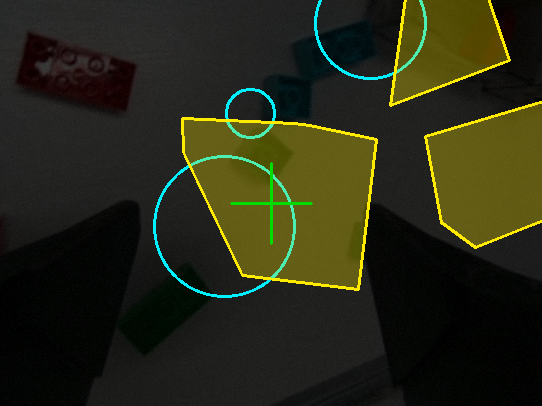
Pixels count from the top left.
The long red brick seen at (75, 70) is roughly 3.3 cm across.
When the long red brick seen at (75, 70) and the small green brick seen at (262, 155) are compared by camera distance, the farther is the small green brick.
